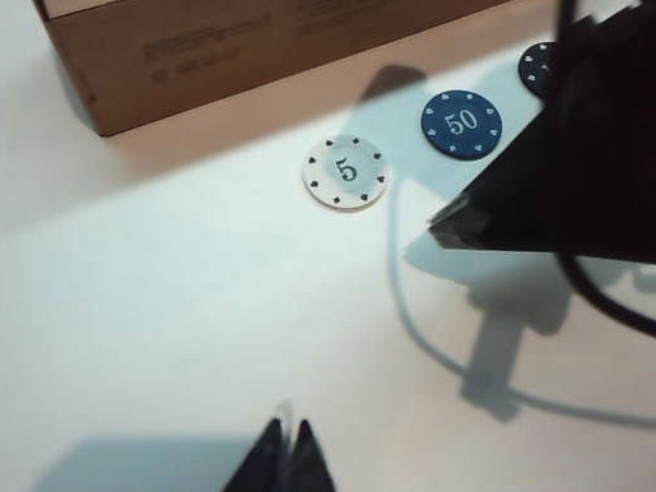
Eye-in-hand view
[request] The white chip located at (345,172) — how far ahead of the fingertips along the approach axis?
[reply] 16.7 cm.
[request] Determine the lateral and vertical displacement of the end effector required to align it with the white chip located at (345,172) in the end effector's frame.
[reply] Right 0.9 cm and down 2.9 cm.
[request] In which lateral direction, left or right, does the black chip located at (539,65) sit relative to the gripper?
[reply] Right.
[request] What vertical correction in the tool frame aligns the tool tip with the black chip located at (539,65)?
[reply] Up 0.2 cm.
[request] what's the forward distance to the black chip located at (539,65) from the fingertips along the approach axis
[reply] 22.8 cm.
